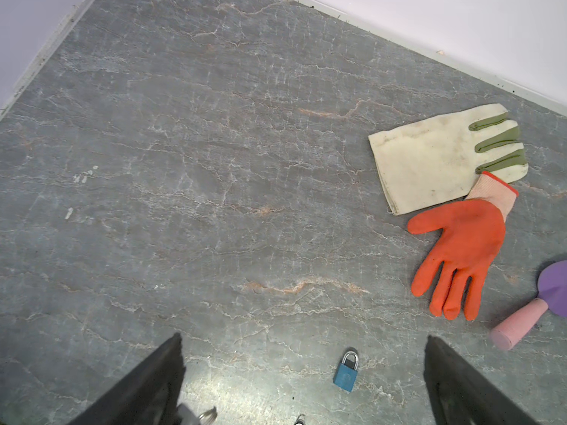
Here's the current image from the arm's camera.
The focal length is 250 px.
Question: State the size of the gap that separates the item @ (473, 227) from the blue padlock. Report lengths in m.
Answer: 0.109

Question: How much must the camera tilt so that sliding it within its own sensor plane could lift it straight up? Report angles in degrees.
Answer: 77

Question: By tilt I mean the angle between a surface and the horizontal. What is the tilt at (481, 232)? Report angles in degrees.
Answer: 6

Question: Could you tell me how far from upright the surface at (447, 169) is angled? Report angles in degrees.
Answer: 83

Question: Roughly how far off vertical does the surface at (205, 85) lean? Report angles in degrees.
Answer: 90

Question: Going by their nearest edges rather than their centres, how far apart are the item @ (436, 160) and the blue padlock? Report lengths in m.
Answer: 0.189

